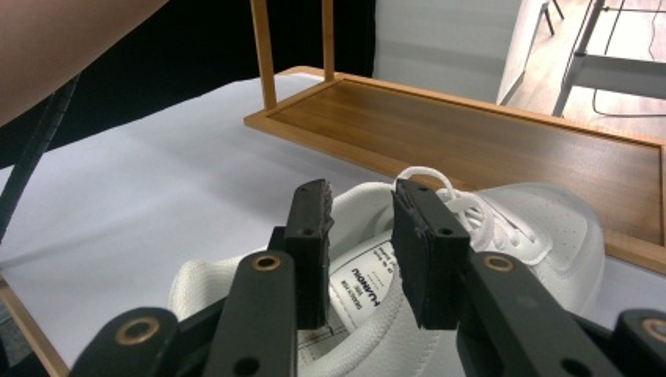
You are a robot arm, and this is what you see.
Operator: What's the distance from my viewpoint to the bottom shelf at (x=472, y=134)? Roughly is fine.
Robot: 0.42 m.
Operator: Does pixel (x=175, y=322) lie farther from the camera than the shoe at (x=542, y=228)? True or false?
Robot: False.
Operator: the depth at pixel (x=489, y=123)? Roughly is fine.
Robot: 0.44 m.
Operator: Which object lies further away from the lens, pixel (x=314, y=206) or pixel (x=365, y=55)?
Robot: Pixel (x=365, y=55).
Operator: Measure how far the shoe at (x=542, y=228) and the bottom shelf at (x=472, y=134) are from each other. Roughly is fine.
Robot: 0.24 m.
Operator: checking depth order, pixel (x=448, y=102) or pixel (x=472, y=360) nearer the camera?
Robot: Pixel (x=472, y=360).
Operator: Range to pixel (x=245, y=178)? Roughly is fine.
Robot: 0.37 m.
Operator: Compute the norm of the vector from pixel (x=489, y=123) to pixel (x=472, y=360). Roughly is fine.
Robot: 0.43 m.
